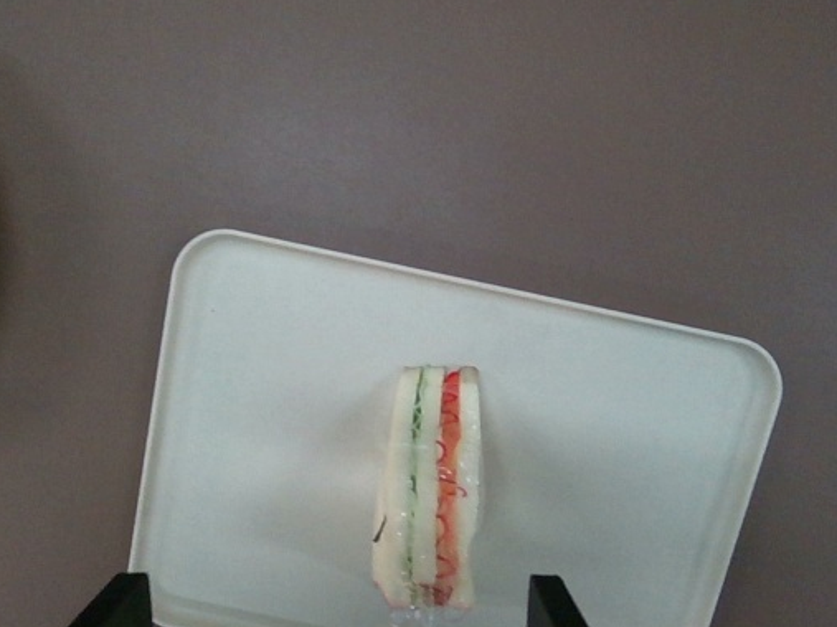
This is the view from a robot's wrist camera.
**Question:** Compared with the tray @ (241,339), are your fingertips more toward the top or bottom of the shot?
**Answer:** bottom

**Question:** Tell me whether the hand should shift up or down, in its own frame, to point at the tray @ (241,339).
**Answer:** up

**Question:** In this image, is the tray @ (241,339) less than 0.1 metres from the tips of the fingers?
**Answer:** no

